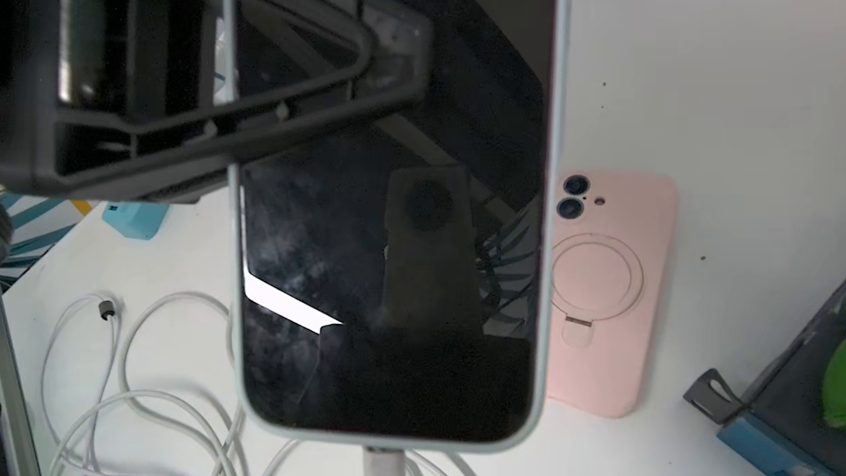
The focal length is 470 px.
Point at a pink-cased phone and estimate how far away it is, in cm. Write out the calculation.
Location: (614, 220)
Edge pixels: (598, 415), (619, 171)
Apparent size = √((619 - 598)² + (415 - 171)²) = 245 px
Physical size ≈ 15.6 cm
Depth = focal length × physical size / apparent size = 470 × 15.6 / 245 = 29.9 cm
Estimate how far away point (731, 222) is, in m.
0.29
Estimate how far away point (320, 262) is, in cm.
9.9
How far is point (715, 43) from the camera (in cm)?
34.4
